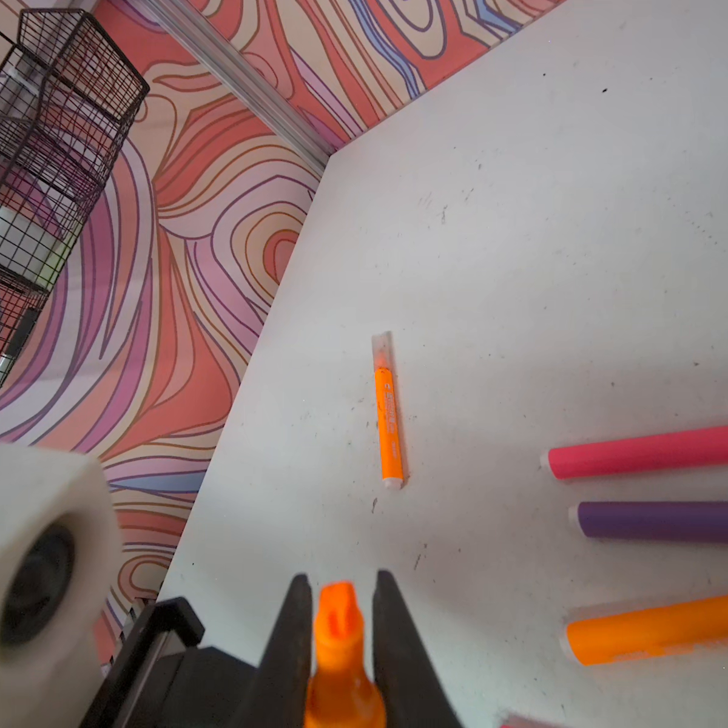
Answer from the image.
> If the arm picks up the purple pen at (x=657, y=522) and sets it down on the orange pen at (x=382, y=342), is its sideways motion in the image rightward?
no
> Dragging the mouse pointer from the orange pen at (x=382, y=342) to the purple pen at (x=657, y=522) in this image, which way would it move, left or right?
right
